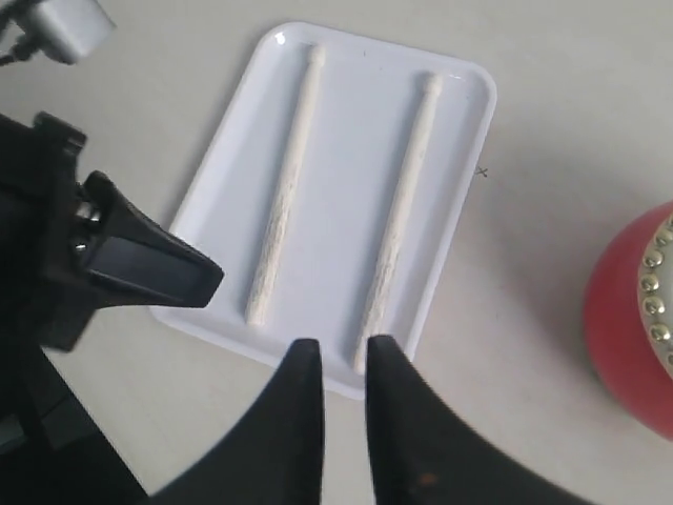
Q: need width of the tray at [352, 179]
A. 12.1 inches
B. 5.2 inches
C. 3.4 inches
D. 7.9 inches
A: D
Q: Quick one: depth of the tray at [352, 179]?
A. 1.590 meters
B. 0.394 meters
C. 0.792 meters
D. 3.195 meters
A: B
